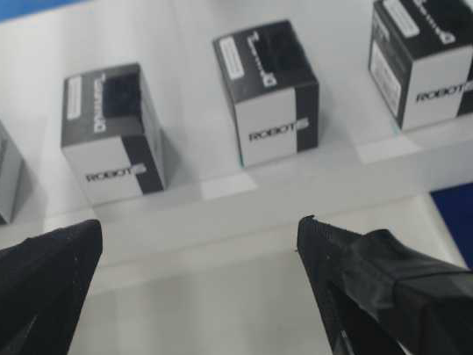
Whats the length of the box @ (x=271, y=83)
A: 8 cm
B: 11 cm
A
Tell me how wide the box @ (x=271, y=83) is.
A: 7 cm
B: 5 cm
B
